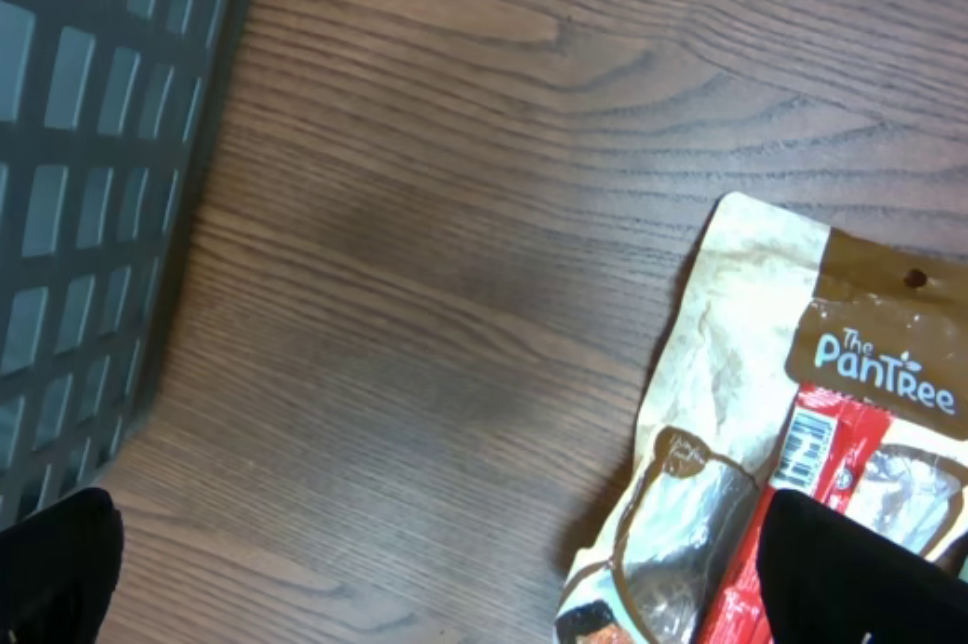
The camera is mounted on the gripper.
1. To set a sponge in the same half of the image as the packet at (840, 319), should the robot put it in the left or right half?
right
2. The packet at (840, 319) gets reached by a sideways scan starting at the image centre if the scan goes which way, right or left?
right
